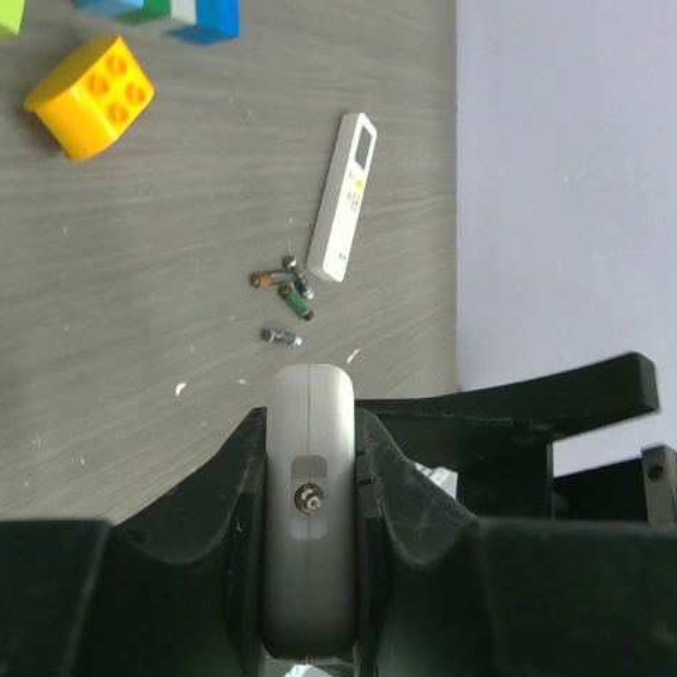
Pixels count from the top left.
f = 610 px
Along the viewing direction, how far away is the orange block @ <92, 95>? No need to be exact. It's roughly 29 centimeters from the lens.
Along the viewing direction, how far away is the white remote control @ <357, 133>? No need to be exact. It's roughly 54 centimeters from the lens.
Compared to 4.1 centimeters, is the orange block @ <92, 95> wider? Yes
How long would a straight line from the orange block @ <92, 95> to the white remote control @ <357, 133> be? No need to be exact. Roughly 29 centimeters.
